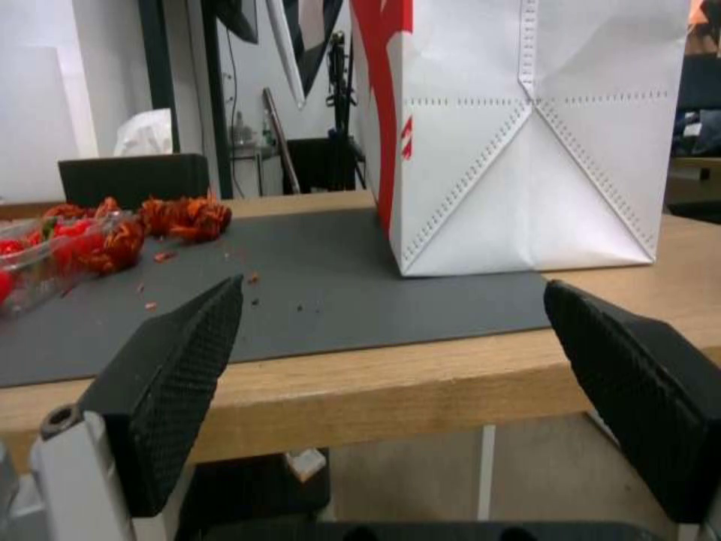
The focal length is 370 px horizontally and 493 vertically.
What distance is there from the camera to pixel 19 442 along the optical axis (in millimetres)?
159

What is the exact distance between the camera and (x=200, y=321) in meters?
0.09

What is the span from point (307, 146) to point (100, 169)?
2.16 meters

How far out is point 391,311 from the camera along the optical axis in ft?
0.76

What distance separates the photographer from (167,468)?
0.249 feet

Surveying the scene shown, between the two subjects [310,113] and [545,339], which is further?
[310,113]

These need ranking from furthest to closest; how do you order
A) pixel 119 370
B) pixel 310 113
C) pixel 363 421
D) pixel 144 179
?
pixel 310 113 > pixel 144 179 > pixel 363 421 > pixel 119 370

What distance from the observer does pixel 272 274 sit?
0.31 metres

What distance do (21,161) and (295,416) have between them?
0.87m

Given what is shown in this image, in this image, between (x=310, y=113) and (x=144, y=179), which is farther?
(x=310, y=113)

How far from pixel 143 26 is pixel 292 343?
2.984 ft

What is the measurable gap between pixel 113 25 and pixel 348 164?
62.76 inches

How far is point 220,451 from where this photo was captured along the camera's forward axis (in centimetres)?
16.8

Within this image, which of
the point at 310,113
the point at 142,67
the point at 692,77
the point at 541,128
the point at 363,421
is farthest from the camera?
the point at 310,113

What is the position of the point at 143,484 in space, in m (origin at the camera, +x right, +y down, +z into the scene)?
(-0.042, 0.031, 0.070)

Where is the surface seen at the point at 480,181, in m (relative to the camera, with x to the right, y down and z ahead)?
(0.087, -0.049, 0.267)

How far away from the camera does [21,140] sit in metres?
0.71

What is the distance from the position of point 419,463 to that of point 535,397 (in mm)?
1188

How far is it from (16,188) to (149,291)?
2.236 feet

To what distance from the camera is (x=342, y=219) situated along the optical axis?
51.7 centimetres

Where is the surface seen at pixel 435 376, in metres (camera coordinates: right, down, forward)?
(0.035, 0.037, 0.171)

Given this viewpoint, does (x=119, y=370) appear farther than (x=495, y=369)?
No

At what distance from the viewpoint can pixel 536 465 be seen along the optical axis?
1.23 m
